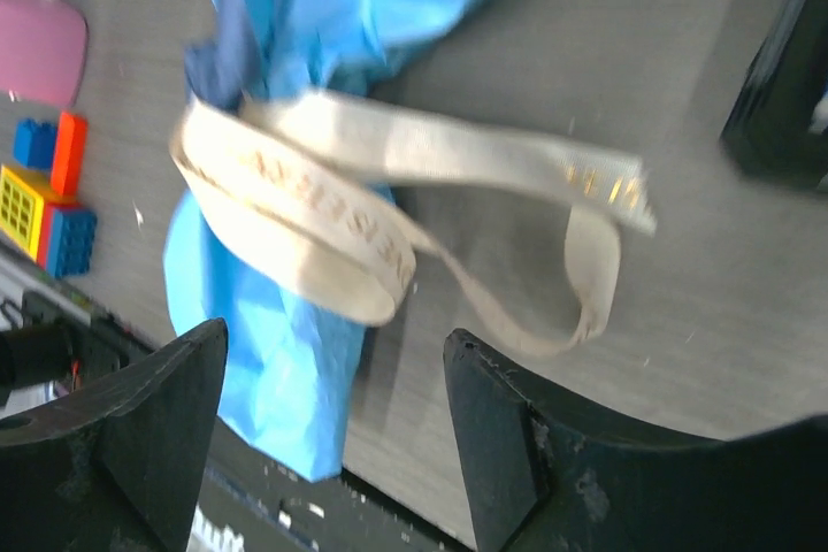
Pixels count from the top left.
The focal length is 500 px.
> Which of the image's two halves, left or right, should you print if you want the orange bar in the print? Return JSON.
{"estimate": "left"}
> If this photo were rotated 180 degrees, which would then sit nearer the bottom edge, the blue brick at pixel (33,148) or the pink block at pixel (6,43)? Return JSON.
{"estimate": "the pink block"}
